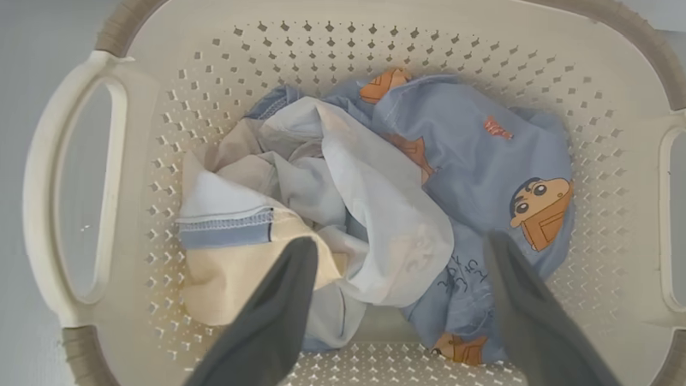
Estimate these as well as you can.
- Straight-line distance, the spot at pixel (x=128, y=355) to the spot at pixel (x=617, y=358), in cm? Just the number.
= 24.5
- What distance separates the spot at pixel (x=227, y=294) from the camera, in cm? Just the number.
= 22.4
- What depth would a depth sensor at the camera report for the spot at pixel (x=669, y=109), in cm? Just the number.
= 19.4
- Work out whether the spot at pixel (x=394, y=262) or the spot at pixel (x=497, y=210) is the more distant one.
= spot at pixel (x=497, y=210)
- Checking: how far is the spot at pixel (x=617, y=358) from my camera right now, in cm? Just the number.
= 21.6
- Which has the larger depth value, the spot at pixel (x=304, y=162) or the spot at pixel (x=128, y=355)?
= spot at pixel (x=304, y=162)
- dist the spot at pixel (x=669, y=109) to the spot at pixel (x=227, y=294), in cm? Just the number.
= 24.7
